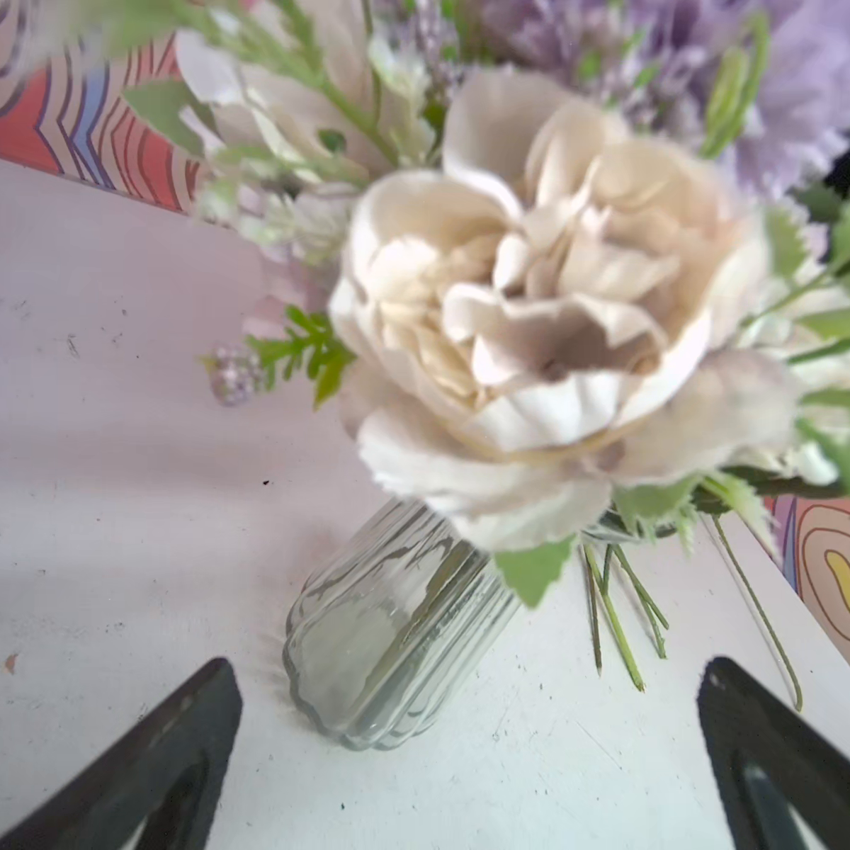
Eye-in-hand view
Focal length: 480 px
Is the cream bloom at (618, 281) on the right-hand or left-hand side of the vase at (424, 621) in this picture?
Right
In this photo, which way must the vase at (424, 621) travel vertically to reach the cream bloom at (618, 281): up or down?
Up
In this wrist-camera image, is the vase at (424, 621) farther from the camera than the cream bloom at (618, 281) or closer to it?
Farther
